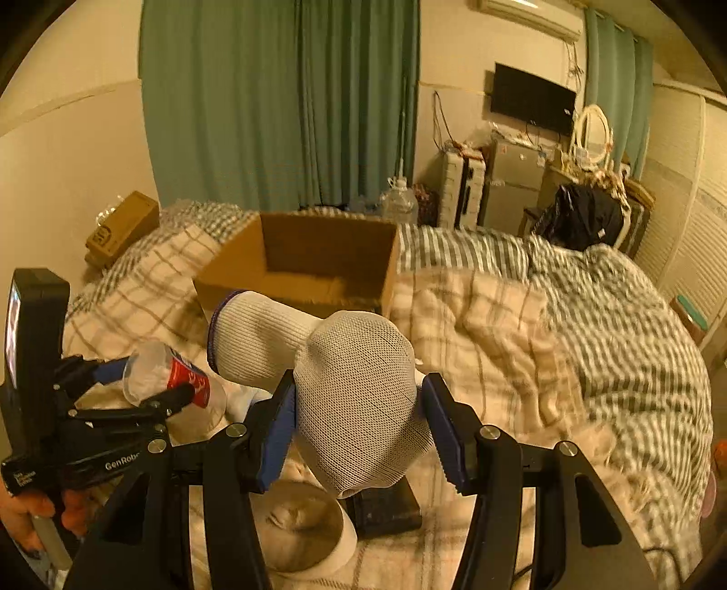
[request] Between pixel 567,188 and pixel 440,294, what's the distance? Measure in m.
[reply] 1.207 metres
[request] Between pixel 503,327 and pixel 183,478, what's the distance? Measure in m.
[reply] 0.375 metres
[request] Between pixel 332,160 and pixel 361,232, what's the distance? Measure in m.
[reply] 2.068 metres
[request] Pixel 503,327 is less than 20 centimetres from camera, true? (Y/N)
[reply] N
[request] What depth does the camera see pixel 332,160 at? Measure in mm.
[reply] 2131 millimetres
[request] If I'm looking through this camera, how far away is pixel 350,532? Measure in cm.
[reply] 14.9 centimetres
